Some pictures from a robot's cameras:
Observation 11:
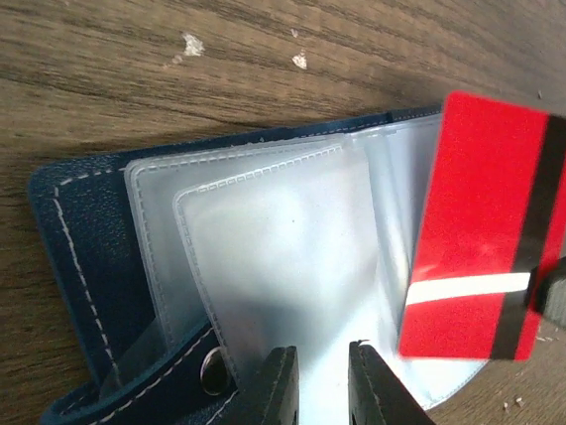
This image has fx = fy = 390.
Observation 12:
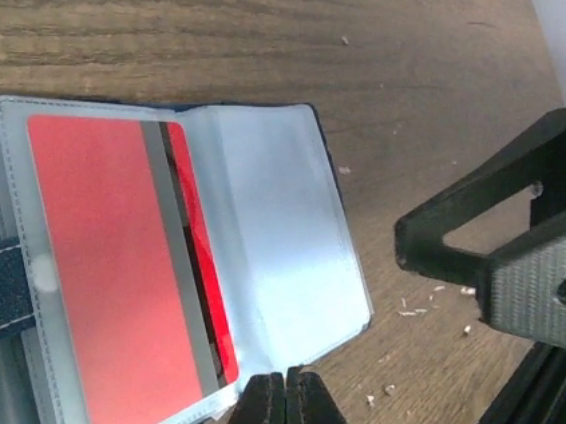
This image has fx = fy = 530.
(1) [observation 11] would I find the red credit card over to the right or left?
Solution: right
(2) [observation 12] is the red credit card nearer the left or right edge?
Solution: left
